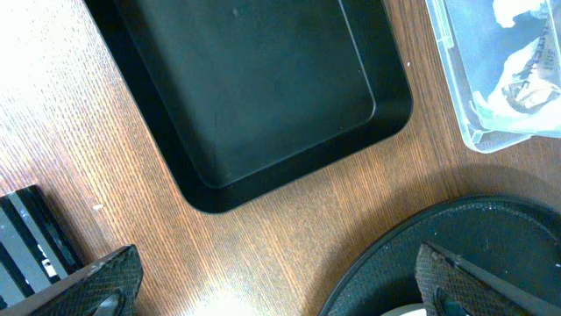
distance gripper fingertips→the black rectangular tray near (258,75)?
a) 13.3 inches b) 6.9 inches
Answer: b
